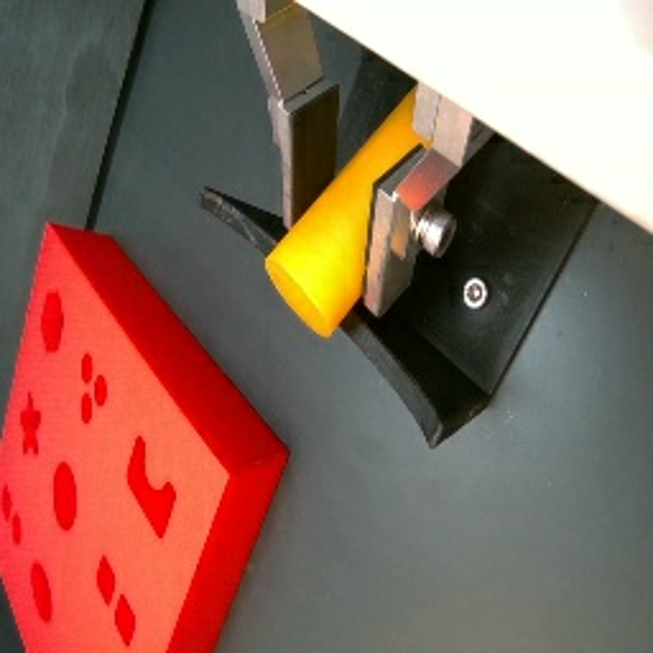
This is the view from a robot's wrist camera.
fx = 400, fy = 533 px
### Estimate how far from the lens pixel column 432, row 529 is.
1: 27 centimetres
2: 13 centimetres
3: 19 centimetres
3

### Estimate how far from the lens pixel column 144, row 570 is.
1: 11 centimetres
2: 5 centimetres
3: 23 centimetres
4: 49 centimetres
3

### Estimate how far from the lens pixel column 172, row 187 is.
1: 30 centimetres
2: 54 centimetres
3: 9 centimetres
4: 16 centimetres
1

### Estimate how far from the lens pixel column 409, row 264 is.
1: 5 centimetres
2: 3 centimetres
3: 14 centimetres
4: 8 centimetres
3

